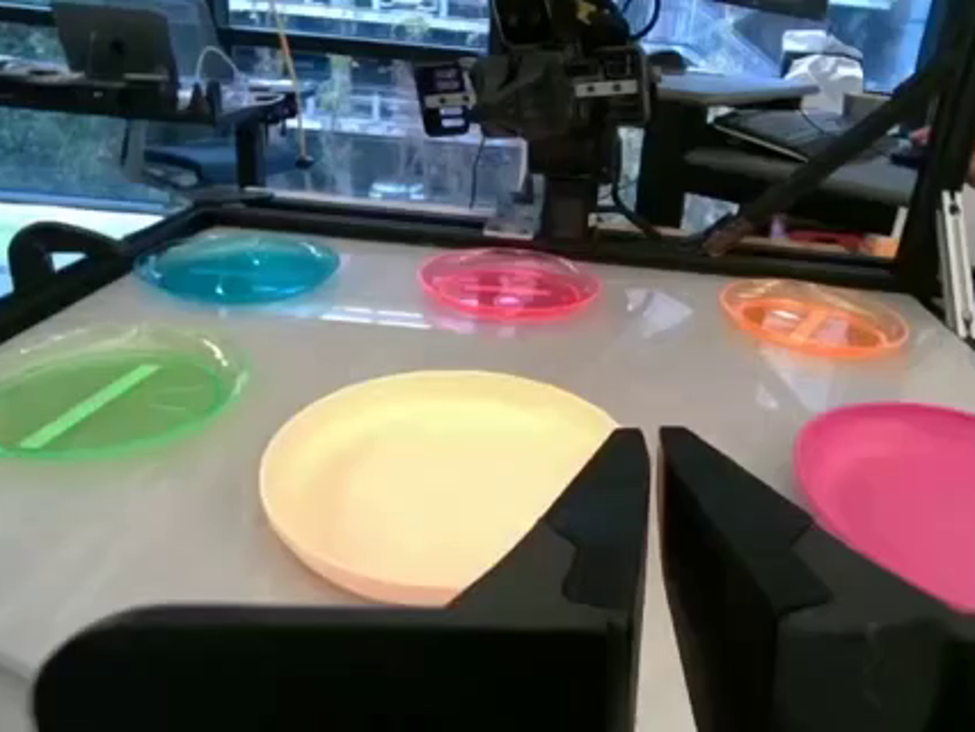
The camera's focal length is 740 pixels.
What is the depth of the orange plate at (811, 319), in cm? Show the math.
True size ≈ 15.7 cm
Edges: (723, 300), (904, 338)
Apparent size = √((904 - 723)² + (338 - 300)²) = 185 px
Distance = focal length · true size / apparent size = 740 · 15.7 / 185 = 62.8 cm
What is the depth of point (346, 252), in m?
0.695
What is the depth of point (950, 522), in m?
0.399
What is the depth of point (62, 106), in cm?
183.7
